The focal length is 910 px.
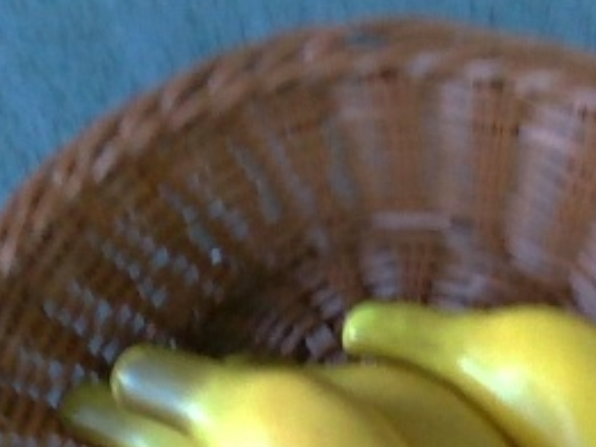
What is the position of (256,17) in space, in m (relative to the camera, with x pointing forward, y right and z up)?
(0.324, -0.014, 0.069)

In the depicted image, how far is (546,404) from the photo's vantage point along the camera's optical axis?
0.20m

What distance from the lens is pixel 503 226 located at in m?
0.25

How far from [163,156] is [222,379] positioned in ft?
0.22

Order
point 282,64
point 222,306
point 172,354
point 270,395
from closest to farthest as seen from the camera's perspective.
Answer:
point 270,395 < point 172,354 < point 282,64 < point 222,306

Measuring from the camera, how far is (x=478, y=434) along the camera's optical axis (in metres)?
0.20

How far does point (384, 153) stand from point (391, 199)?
0.02 metres

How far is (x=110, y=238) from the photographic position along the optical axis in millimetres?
239

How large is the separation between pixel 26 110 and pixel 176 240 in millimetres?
106

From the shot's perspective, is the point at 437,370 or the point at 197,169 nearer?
the point at 437,370

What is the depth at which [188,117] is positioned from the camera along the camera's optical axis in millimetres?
231

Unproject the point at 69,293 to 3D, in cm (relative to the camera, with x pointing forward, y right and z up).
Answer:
(23.5, -5.8, -1.8)

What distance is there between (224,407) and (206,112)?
7.9 cm

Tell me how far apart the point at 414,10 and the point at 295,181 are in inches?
3.76

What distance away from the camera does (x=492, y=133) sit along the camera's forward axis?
230 millimetres

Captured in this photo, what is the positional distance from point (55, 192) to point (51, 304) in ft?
0.09

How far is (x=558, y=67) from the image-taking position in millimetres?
217

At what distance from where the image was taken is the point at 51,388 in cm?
23.6

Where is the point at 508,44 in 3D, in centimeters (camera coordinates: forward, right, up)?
(22.3, 5.0, 4.2)

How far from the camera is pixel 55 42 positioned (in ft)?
1.10

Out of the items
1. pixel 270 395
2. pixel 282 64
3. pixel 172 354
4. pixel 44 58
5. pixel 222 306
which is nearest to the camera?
pixel 270 395

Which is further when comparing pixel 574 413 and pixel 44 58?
pixel 44 58

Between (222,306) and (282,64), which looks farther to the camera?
(222,306)
